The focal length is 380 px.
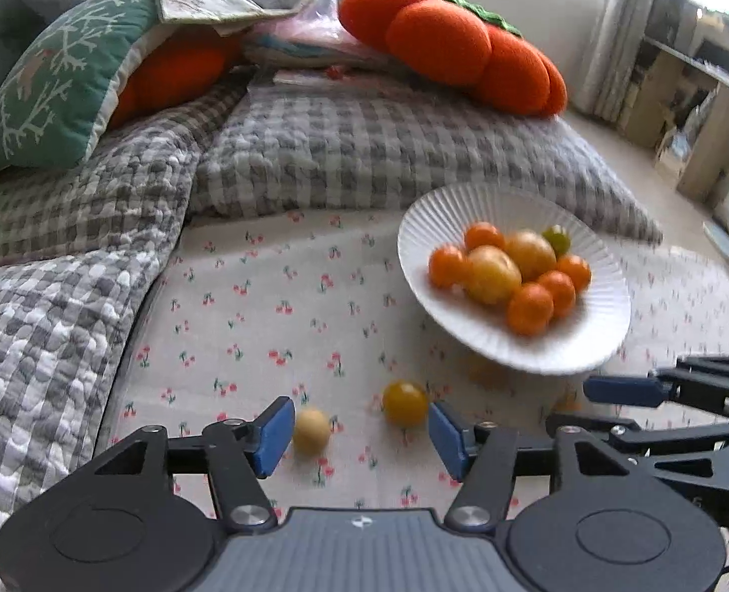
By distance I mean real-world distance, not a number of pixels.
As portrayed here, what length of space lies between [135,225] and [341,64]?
37.5 cm

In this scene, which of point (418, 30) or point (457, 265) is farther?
point (418, 30)

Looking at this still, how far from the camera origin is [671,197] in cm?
132.0

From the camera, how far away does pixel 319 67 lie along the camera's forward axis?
48.2 cm

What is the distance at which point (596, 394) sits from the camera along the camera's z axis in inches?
7.39

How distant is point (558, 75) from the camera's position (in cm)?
43.0

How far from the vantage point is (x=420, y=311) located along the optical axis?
0.985ft

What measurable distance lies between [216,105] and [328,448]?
1.593 ft

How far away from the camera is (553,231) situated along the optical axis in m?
0.31

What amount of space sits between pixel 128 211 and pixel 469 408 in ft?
1.12

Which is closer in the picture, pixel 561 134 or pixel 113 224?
pixel 113 224

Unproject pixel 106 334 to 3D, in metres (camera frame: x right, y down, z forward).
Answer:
(-0.189, 0.025, 0.225)

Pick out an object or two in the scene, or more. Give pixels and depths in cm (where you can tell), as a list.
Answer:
- white ribbed plate (423,218): 31.8 cm
- green patterned pillow (46,93)
- orange pumpkin cushion (453,42): 35.7 cm
- pale yellow fruit (313,430): 21.3 cm
- darker yellow fruit (405,402): 22.6 cm

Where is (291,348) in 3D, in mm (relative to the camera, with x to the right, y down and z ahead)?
(-54, 39, 271)

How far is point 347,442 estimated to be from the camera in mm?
228

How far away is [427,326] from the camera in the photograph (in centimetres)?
29.1

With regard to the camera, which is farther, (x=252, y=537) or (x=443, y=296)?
(x=443, y=296)

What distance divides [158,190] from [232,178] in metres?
0.07
